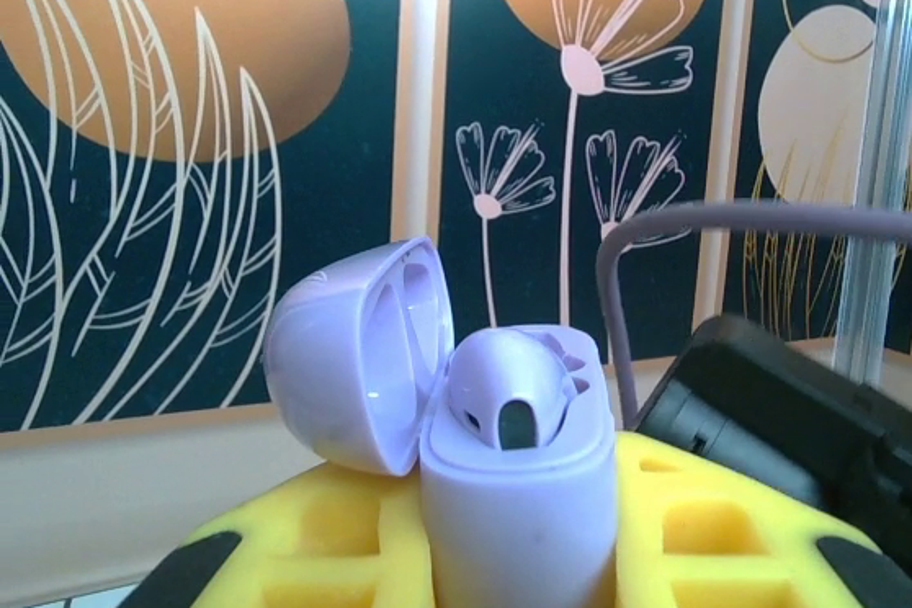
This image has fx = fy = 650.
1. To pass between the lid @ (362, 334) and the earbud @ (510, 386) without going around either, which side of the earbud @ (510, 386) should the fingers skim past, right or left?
Left.
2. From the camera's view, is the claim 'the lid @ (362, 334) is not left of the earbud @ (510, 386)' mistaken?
Yes.
